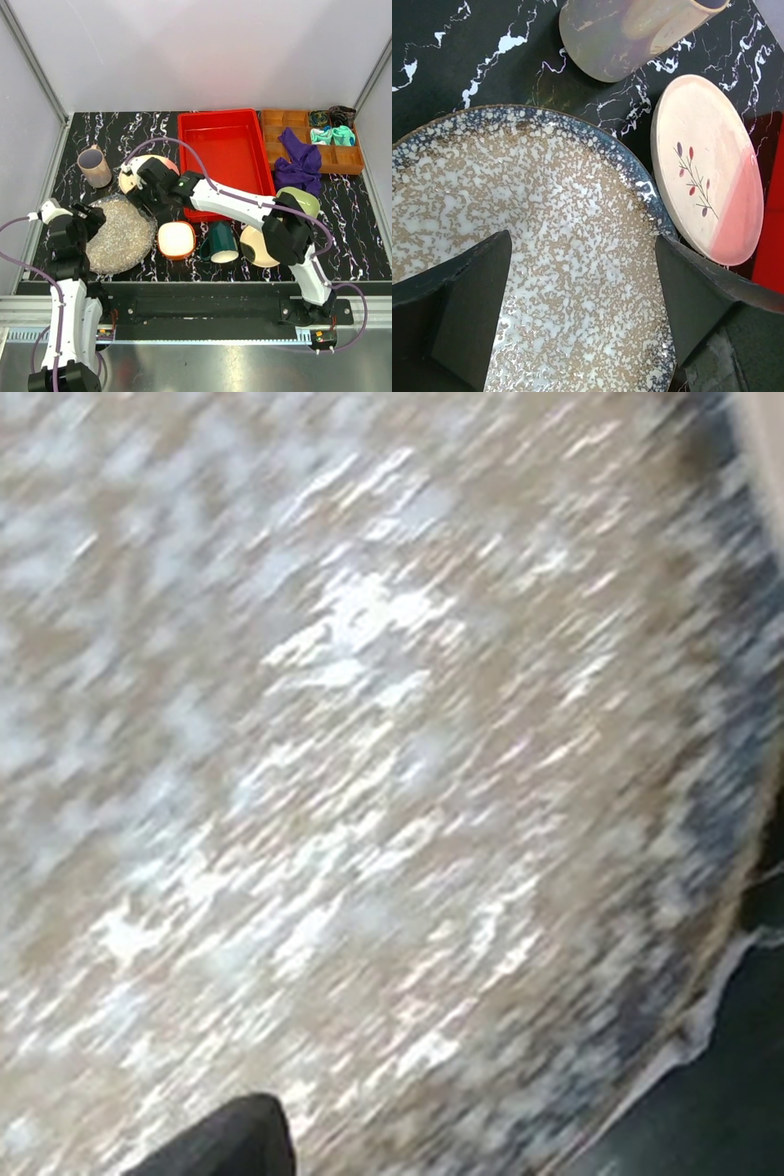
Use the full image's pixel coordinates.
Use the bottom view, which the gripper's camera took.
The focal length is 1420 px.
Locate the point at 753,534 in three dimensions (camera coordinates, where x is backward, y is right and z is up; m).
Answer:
(-0.228, 0.058, 0.040)

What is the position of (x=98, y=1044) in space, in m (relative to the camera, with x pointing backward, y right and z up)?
(-0.261, -0.052, -0.047)

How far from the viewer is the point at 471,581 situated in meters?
0.247

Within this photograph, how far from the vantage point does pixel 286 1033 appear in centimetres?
25.3

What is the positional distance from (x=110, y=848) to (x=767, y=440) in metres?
0.132

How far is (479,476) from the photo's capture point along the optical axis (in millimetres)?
247

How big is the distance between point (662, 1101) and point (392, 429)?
125 mm

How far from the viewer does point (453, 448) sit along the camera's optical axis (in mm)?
248

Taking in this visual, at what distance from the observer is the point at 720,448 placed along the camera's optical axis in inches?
9.12

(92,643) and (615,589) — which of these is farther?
(92,643)

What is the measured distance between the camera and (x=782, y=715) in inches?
8.75

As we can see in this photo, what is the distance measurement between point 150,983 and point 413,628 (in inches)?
3.09

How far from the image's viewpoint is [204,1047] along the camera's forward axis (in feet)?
0.842

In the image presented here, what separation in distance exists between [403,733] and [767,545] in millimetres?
69

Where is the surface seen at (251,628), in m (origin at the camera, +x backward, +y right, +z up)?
(-0.256, -0.024, 0.026)

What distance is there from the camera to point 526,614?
0.804ft

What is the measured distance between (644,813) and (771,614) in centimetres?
3.8

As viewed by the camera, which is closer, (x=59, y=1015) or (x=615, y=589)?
(x=615, y=589)

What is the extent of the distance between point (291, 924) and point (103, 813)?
0.128ft

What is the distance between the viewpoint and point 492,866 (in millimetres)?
245
